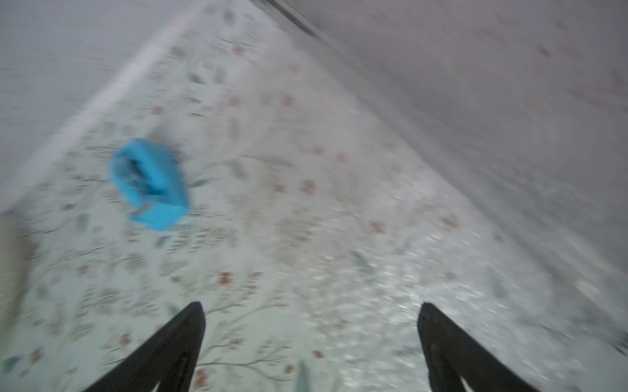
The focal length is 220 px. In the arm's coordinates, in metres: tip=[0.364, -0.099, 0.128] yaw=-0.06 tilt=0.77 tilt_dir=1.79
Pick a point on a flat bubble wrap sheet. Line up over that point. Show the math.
Flat bubble wrap sheet: pixel (407, 271)
Spot straight below the gripper: (345, 286)
Gap right in the picture ≈ 0.055 m
Gap up in the picture ≈ 0.013 m
Picture right, in the arm's axes = (cos(yaw), sin(yaw)) = (cos(-0.06), sin(-0.06)) = (0.998, -0.060)
Picture up, in the arm's axes = (-sin(yaw), cos(yaw)) = (0.060, 0.998)
Move = gap right × picture right + gap up × picture up = 0.055 × (0.998, -0.060) + 0.013 × (0.060, 0.998) = (0.056, 0.010) m
Goal = tip + move = (0.364, -0.099) + (0.056, 0.010) = (0.420, -0.089) m
Length of the move = √(0.056² + 0.010²) = 0.057 m
Lined up to begin with (within 0.02 m)? 0.057 ≥ 0.02, so no
